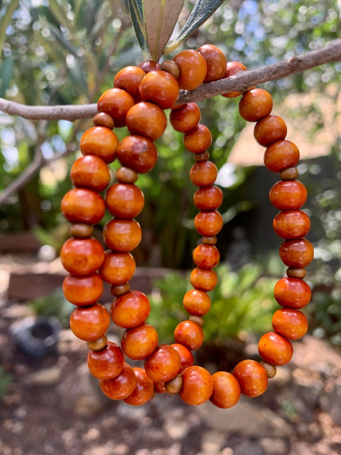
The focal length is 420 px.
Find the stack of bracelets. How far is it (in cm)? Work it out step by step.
Position in the image: (126, 235)
Endpoints: (172, 61), (186, 402)
Apparent size = sqrt((186 - 172)**2 + (402 - 61)**2) = 341 px
Actual size ~ 8.4 cm
Distance = focal length * actual size / apparent size = 420 * 8.4 / 341 = 10.3 cm
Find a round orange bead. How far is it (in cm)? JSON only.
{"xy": [89, 322], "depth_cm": 9.5}
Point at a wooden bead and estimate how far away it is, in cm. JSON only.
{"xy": [82, 206], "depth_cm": 9.3}
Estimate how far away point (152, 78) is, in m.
0.096
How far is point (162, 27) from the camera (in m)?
0.104
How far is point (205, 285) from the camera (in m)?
0.128
